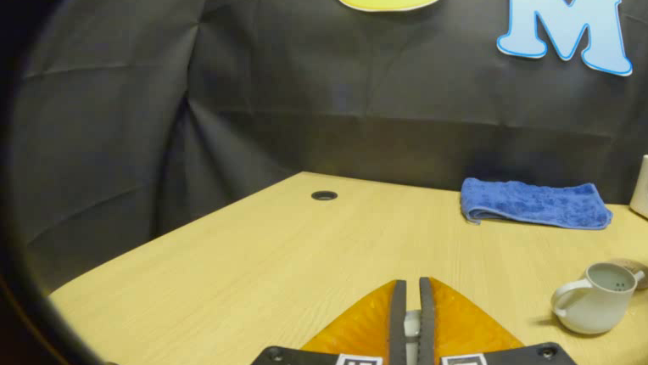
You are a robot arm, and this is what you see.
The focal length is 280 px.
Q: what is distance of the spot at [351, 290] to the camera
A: 11.4 inches.
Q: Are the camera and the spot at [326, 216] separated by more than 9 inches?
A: Yes.
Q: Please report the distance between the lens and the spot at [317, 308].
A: 10.3 inches.
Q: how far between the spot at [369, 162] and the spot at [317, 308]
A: 19.3 inches.
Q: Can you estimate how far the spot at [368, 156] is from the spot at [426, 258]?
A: 15.3 inches.
